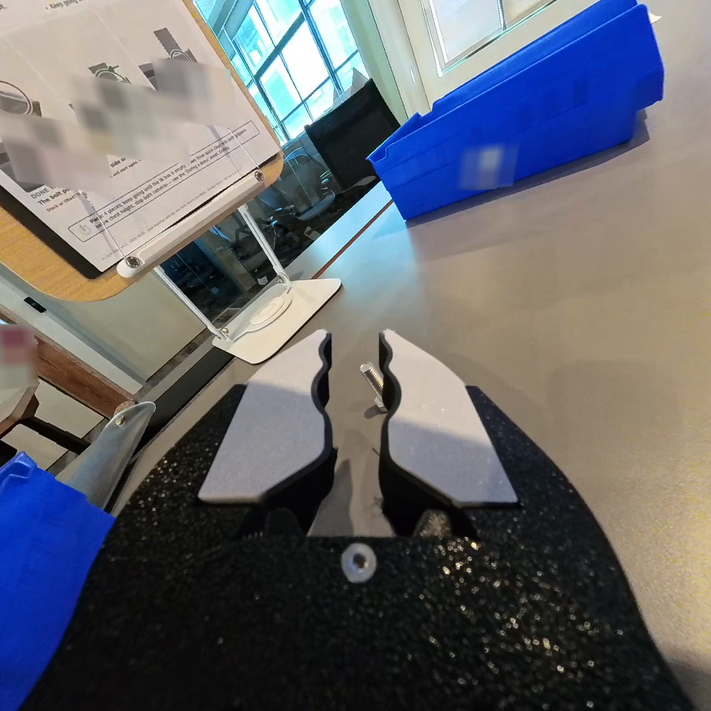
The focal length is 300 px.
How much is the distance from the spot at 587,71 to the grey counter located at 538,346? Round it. Approx. 28 cm.
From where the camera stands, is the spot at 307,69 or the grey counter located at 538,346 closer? The grey counter located at 538,346.
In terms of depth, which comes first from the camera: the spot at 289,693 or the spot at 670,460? The spot at 289,693.
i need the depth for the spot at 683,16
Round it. Approx. 50 cm.
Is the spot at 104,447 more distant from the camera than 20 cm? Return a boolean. True
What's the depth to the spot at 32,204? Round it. Approx. 28 cm.
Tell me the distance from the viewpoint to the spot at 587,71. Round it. Approx. 27 cm.
